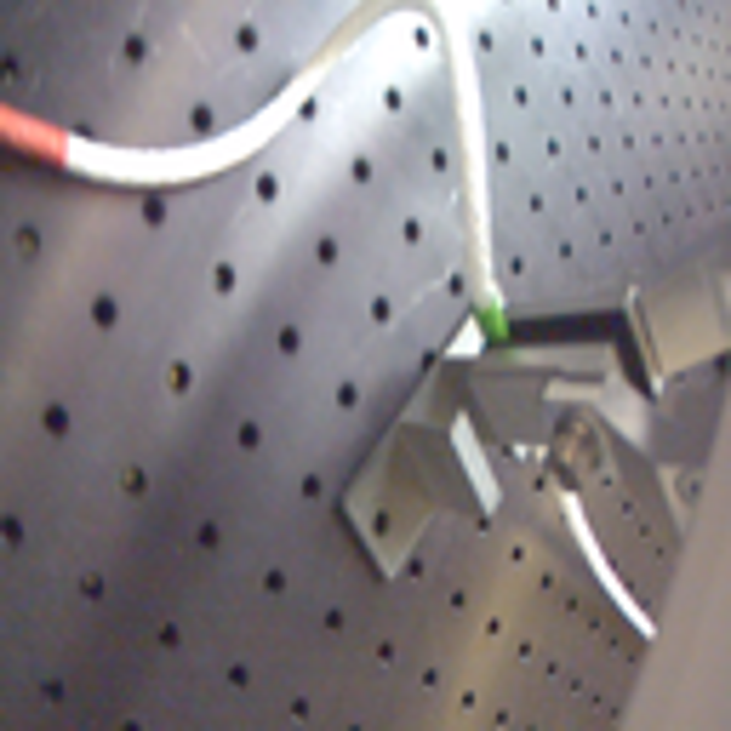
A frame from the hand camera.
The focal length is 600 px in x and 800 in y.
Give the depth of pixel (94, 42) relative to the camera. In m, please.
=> Somewhere near 0.139 m.
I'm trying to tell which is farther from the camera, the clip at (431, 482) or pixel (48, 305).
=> The farther one is the clip at (431, 482).
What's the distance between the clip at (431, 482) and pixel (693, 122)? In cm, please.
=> Around 27.5 cm, point to point.
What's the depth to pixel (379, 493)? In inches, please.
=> 7.6 in, roughly.
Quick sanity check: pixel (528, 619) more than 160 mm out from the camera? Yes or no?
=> Yes
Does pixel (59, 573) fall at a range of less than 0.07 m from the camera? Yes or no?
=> No
